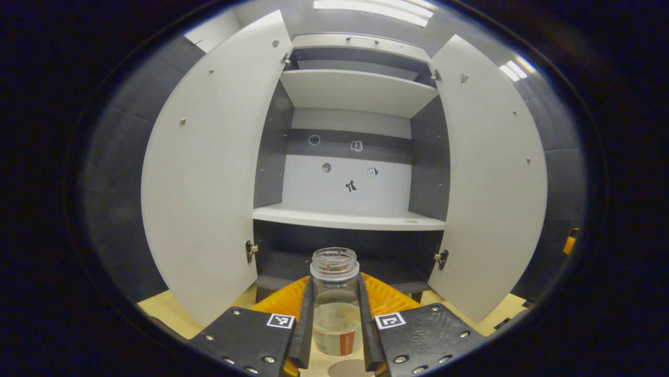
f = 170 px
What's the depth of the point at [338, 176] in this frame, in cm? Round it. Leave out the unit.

64

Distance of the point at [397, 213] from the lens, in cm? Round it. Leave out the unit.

58

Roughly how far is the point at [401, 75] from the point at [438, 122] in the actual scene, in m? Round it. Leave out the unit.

0.32

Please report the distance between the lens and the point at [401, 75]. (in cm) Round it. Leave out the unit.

49

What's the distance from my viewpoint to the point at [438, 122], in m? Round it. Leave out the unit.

0.41

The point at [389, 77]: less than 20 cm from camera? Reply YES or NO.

NO.

